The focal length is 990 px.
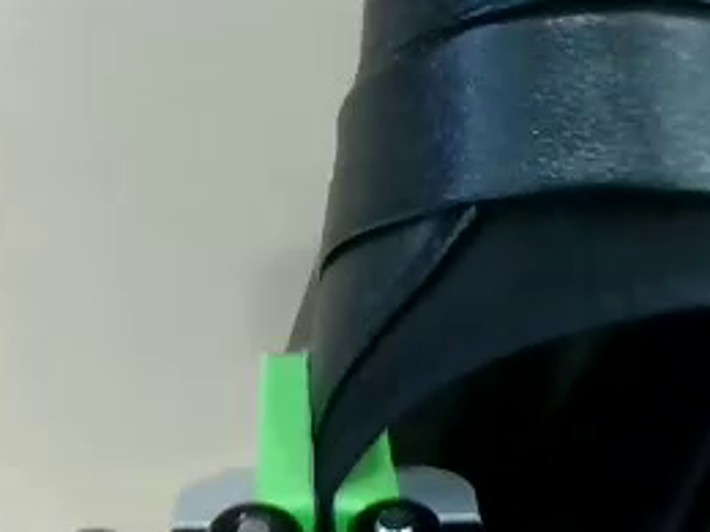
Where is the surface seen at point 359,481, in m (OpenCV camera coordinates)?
(0.001, 0.027, 0.121)

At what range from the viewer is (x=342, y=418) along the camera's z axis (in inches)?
4.75

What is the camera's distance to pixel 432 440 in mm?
150

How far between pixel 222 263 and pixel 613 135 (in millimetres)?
187

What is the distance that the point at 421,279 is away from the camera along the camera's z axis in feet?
0.37

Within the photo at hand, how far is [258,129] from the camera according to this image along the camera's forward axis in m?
0.27

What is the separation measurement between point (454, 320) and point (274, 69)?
0.17 meters

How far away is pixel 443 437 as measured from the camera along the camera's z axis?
0.15 meters

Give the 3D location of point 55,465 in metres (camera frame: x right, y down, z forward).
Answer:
(-0.093, 0.065, 0.300)

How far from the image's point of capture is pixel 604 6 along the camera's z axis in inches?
4.20

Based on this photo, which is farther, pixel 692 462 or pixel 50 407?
pixel 50 407

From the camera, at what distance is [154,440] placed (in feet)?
0.96

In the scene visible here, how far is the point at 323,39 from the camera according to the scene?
262mm

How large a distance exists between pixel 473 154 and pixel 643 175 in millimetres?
19

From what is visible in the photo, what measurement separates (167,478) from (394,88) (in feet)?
0.68

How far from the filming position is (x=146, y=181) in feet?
0.91

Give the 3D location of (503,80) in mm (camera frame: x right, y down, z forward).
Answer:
(17, -21, 109)

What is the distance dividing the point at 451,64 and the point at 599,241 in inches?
1.07
